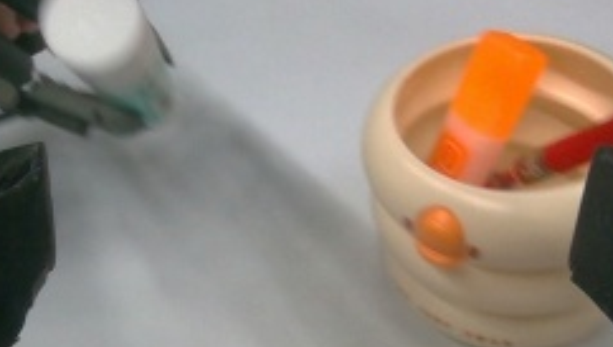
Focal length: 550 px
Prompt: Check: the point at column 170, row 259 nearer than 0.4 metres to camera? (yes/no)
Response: Yes.

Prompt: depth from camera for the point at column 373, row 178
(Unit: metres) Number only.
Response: 0.207

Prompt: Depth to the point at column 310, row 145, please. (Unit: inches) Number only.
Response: 13.5

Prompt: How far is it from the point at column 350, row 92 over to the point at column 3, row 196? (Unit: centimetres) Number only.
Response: 31.2

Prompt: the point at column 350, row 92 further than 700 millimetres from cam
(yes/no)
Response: No.

